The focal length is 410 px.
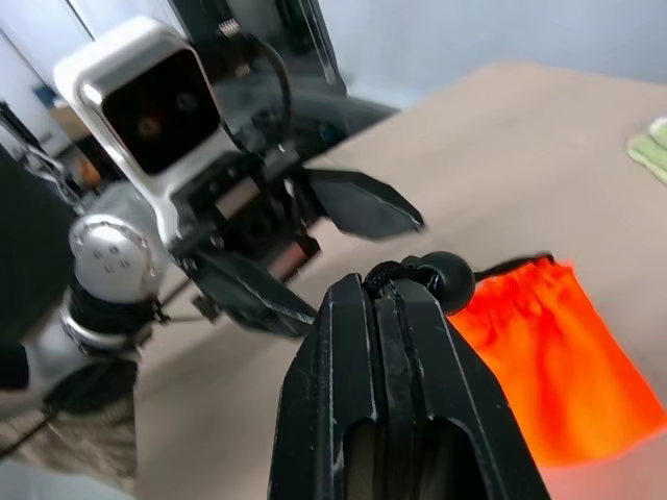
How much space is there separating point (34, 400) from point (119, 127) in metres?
0.259

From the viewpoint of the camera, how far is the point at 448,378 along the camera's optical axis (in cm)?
6.2

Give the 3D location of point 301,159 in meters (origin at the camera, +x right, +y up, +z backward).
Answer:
(-0.012, 0.040, -0.182)

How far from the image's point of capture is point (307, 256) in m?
0.190

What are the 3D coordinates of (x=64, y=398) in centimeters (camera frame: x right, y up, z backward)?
(-20.1, -11.3, -30.9)

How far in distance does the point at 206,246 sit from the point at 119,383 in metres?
0.237

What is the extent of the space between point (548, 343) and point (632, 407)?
56mm

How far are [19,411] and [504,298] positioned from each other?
372 millimetres

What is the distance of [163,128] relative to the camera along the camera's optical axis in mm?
160

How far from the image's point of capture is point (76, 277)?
276 mm

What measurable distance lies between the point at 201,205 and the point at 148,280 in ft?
0.433

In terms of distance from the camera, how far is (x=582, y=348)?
26.5 cm

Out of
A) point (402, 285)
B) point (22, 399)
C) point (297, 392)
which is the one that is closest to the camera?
point (297, 392)

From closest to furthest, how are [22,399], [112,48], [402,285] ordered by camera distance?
[402,285], [112,48], [22,399]

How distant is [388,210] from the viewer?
0.159 m

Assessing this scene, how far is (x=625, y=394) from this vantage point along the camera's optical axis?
24.1 cm

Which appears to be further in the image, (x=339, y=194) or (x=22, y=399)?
(x=22, y=399)

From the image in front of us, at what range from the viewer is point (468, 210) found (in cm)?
46.6

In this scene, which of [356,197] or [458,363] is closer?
[458,363]

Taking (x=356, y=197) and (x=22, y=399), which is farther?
(x=22, y=399)

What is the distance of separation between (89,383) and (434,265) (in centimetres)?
31.2

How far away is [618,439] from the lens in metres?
0.231

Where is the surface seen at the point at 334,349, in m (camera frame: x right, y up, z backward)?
(0.001, -0.016, -0.066)
